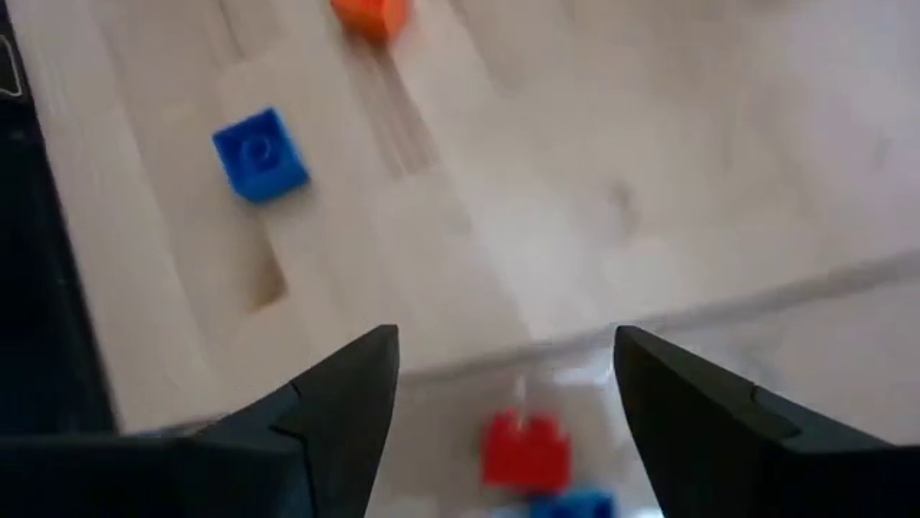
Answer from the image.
Moving a pointer leftward across the image, is the red block at (525,448) reached after the blue block at (260,157)? Answer: no
If the photo is trimmed a little at a time from the bottom, which of the blue block at (260,157) or the small orange block at (362,22) gets cut off first? Answer: the blue block
If the wrist rolled 180 degrees so the camera is upside down, would the red block at (525,448) show up to the left or right of the blue block at (260,157)? Answer: left
